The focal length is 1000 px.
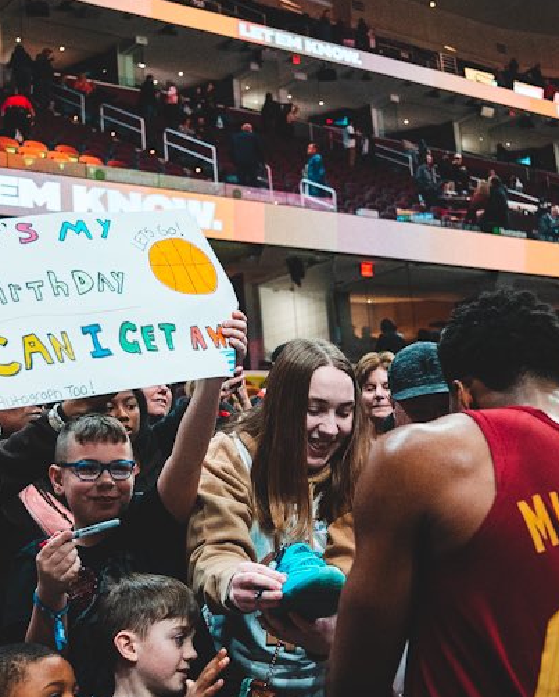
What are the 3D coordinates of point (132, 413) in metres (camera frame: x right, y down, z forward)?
(-0.50, 0.23, 3.42)

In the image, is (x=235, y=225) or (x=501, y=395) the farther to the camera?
(x=235, y=225)

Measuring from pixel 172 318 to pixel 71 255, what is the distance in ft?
1.03

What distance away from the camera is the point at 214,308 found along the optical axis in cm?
280

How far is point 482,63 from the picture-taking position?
25759 millimetres

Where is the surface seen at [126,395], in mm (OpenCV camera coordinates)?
(-515, 163, 3394)

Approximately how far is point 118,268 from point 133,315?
0.14 m

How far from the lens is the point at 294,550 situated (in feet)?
5.92

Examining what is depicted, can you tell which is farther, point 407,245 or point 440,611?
point 407,245

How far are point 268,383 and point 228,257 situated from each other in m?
15.0

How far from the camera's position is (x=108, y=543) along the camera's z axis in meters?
2.53

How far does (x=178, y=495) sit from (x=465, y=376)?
1085mm

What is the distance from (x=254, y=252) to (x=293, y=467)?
1466 centimetres

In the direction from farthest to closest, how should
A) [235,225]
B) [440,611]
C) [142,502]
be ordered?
[235,225] > [142,502] > [440,611]

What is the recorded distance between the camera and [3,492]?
2922 mm

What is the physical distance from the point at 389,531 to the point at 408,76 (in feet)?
67.8

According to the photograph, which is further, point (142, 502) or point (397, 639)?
point (142, 502)

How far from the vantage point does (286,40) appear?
63.2 feet

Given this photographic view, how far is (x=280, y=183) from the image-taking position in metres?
18.5

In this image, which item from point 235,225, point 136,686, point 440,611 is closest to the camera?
point 440,611

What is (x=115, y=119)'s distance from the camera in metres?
18.0

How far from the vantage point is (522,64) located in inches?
1048

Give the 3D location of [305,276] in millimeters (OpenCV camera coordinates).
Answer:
(506, -1335, 19091)
